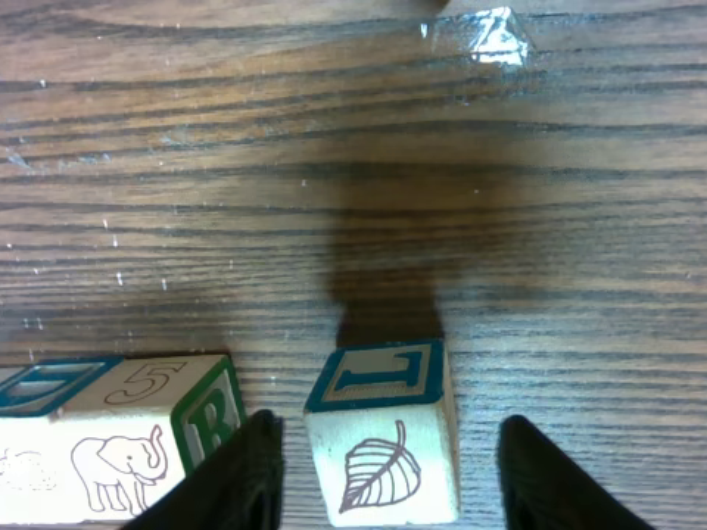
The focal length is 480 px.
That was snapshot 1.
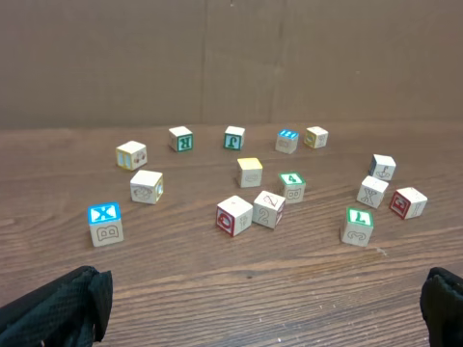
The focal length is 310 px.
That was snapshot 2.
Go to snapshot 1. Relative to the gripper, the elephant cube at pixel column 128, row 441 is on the left.
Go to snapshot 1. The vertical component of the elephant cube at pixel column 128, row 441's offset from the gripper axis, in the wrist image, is 1.0 cm down.
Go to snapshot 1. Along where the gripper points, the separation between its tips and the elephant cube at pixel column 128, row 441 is 0.8 cm.
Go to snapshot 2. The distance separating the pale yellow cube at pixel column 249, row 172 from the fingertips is 34.2 cm.
